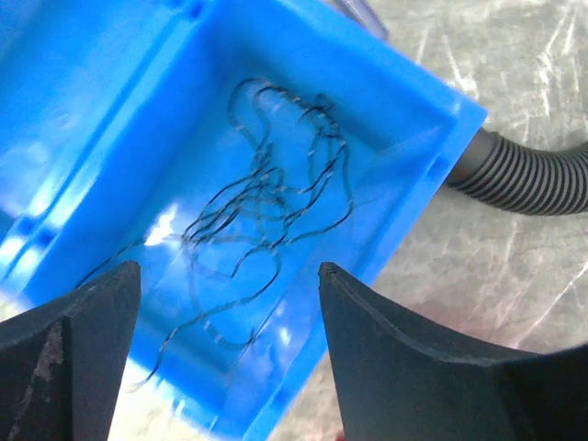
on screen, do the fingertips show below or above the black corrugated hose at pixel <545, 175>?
below
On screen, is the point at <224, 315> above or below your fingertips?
below
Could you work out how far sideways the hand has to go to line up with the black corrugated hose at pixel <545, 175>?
right: 8.1 in
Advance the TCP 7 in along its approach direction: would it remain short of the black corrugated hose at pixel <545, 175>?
no
